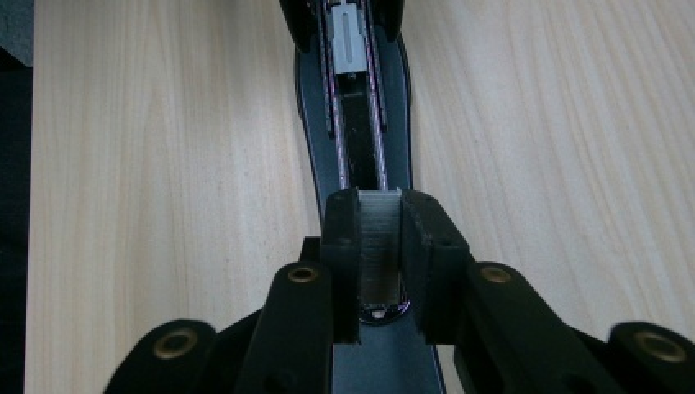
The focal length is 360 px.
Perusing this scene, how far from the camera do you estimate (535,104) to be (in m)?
0.168

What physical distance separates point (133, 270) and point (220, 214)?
48 mm

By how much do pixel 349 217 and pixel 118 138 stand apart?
15.5cm

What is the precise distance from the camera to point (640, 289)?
5.84 inches

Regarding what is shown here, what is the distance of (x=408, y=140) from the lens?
0.156 metres

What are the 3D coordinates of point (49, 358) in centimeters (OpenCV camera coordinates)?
(-13.6, 7.4, 16.2)

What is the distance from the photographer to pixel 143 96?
18.4cm

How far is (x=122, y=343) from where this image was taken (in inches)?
6.32

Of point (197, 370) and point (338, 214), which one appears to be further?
point (338, 214)

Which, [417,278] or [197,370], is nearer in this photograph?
[197,370]

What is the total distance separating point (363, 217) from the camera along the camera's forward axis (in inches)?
4.03

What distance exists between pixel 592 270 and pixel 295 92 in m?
0.153

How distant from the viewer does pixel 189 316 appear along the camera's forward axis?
16.0cm

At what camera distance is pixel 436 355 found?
0.137 m

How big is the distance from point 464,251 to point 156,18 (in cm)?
20.6

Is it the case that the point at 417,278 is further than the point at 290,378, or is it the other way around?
the point at 417,278

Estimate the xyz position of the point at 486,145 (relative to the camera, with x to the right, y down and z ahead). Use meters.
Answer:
(0.065, -0.024, 0.166)

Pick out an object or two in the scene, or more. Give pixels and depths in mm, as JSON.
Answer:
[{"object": "staple channel", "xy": [356, 123], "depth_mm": 138}, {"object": "grey pusher block", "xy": [348, 41], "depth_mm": 134}]
